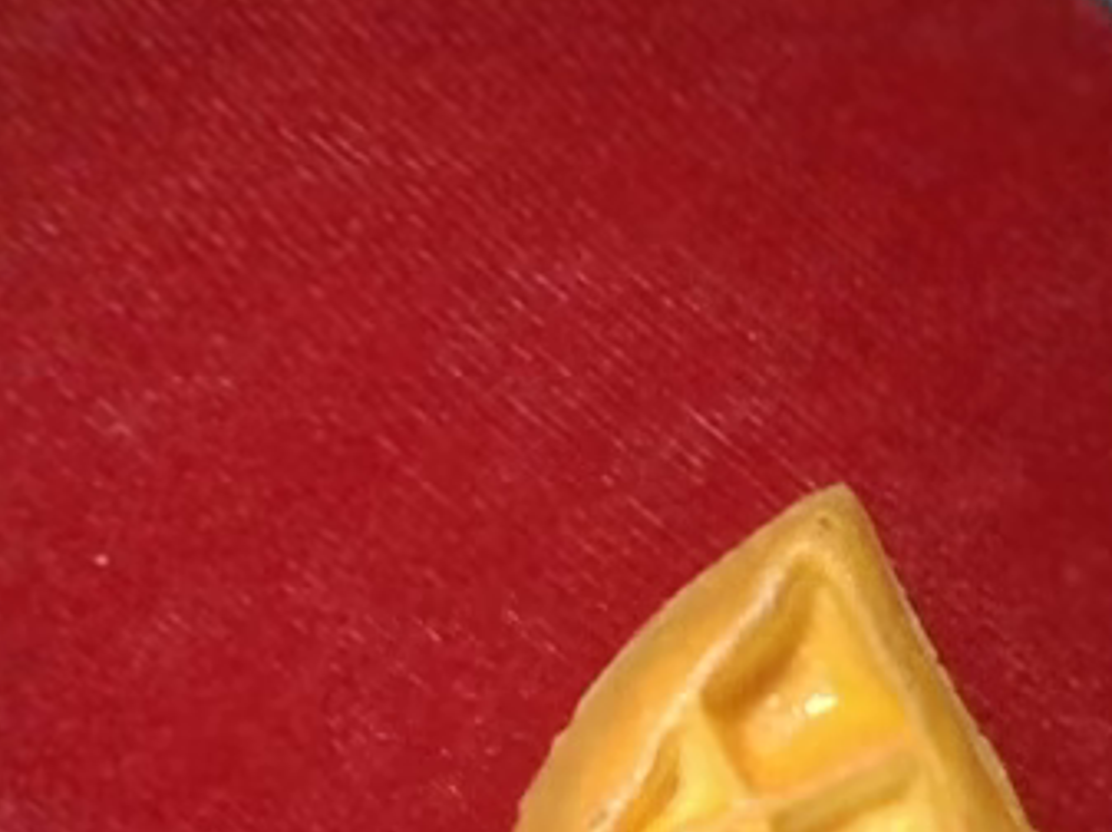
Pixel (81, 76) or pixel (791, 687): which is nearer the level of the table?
Pixel (81, 76)

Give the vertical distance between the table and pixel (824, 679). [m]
0.032 m

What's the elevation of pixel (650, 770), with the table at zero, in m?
0.035 m

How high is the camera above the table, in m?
0.248 m

